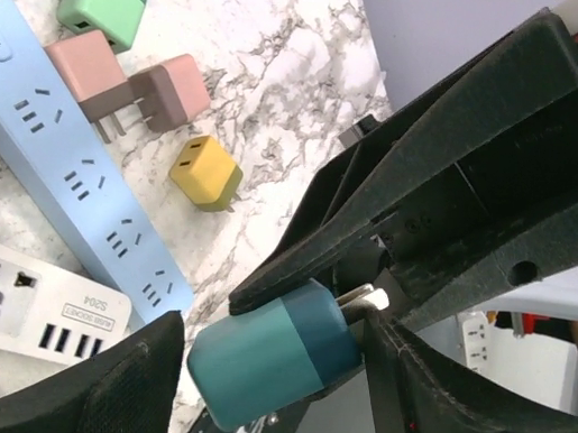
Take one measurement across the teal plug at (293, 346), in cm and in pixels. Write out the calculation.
Physical span: about 2.8 cm
Edges: (272, 301), (315, 392)
Apparent span = sqrt((315 - 272)^2 + (392 - 301)^2) = 101 px
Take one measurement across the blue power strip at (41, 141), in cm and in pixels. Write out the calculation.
Physical span: about 4.8 cm
Edges: (10, 165), (81, 111)
Apparent span = sqrt((81 - 10)^2 + (165 - 111)^2) = 89 px
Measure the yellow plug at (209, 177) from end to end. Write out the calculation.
Physical span: about 5.1 cm
Edges: (183, 149), (230, 200)
Apparent span = sqrt((230 - 183)^2 + (200 - 149)^2) = 69 px
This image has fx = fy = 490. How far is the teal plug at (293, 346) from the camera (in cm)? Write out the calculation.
Distance = focal length * physical span / apparent span = 490 * 2.8 / 101 = 13.6 cm
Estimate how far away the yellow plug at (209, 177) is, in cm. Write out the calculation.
Distance = focal length * physical span / apparent span = 490 * 5.1 / 69 = 36.2 cm
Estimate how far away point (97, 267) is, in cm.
29.2
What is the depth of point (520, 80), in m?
0.131
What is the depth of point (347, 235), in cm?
14.8
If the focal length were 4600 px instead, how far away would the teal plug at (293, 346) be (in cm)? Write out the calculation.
Distance = focal length * physical span / apparent span = 4600 * 2.8 / 101 = 127.5 cm
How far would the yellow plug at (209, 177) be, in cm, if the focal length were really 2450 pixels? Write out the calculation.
Distance = focal length * physical span / apparent span = 2450 * 5.1 / 69 = 181.1 cm
